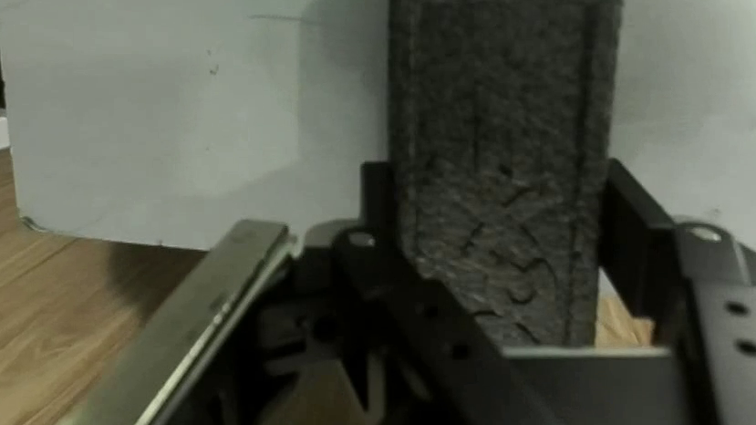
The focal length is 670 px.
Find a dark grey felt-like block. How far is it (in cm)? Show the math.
Location: (502, 48)
Edges: (389, 153), (606, 155)
Size in pixels = √((606 − 389)² + (155 − 153)²) = 217 px
Physical size ≈ 4.7 cm
Depth = focal length × physical size ÷ size in pixels = 670 × 4.7 ÷ 217 = 14.5 cm
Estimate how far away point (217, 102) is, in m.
0.190
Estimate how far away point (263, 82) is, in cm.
18.6
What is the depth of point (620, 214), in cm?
14.6
